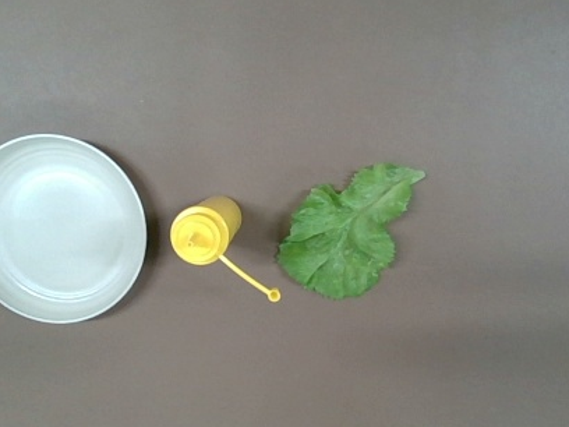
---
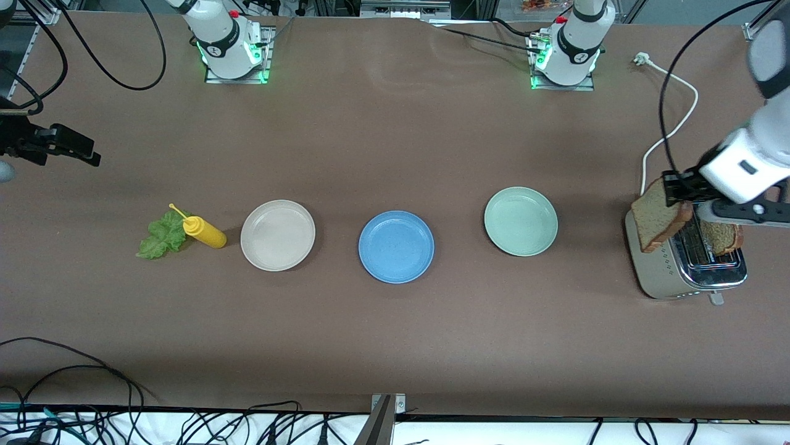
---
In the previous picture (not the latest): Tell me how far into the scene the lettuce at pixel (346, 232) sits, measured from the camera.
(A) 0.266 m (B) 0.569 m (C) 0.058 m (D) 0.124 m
(B) 0.569 m

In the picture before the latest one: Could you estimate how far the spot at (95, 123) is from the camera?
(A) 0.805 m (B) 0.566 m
(B) 0.566 m

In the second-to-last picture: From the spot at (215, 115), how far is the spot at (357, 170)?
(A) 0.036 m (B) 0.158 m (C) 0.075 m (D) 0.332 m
(B) 0.158 m

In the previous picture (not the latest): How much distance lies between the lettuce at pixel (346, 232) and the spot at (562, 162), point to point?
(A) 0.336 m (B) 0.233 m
(B) 0.233 m

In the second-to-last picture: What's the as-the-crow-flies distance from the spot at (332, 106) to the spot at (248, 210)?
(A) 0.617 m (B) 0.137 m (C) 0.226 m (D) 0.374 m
(B) 0.137 m

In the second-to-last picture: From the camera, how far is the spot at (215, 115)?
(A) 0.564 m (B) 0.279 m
(A) 0.564 m

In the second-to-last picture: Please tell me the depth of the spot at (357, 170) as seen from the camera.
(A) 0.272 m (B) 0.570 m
(B) 0.570 m

